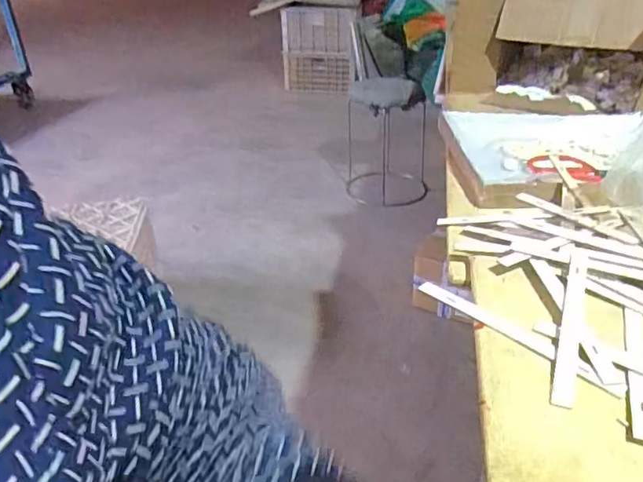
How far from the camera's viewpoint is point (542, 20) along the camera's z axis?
0.981 m

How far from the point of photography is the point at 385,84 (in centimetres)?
195.2

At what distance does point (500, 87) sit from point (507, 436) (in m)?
0.903

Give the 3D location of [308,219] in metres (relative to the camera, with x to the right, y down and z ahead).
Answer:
(-0.045, -0.080, 2.055)

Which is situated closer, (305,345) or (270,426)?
(270,426)

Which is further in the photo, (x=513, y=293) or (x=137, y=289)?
(x=513, y=293)

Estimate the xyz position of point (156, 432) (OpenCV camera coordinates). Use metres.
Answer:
(-0.081, 0.095, 0.279)

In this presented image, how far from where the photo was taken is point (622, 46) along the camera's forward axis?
97.5cm

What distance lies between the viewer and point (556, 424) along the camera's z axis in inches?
15.49

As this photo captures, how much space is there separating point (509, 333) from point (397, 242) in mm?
1377

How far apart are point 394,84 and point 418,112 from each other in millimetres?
430

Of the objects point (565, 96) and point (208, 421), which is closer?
point (208, 421)

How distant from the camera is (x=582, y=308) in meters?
0.486

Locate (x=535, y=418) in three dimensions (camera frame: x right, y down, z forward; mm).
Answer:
(157, 131, 398)

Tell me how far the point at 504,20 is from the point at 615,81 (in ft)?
0.972

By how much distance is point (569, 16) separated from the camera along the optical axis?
0.961 metres

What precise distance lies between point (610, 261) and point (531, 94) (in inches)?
26.67

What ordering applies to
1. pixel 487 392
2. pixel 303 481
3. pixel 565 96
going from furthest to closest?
pixel 565 96 > pixel 487 392 > pixel 303 481

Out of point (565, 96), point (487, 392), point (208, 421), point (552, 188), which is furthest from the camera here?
point (565, 96)

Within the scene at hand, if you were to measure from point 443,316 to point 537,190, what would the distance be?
0.864 metres

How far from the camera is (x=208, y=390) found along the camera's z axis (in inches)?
13.03

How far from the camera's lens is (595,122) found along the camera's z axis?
0.919 m

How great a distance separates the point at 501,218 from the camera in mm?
653
